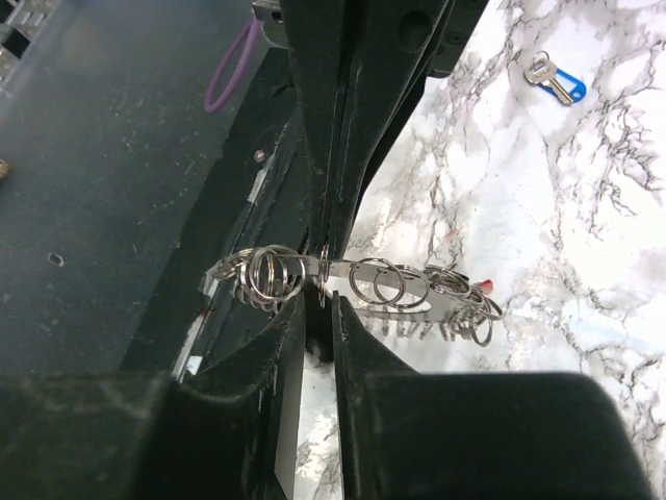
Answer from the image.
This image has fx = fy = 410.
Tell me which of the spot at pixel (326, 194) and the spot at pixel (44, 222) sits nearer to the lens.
spot at pixel (326, 194)
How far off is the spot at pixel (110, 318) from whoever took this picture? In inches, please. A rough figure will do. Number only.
15
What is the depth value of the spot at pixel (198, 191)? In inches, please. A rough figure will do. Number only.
16
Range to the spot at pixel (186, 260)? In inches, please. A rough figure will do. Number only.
15
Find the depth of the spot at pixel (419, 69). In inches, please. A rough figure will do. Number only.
5
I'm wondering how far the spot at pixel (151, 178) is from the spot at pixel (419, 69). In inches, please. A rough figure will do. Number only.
15
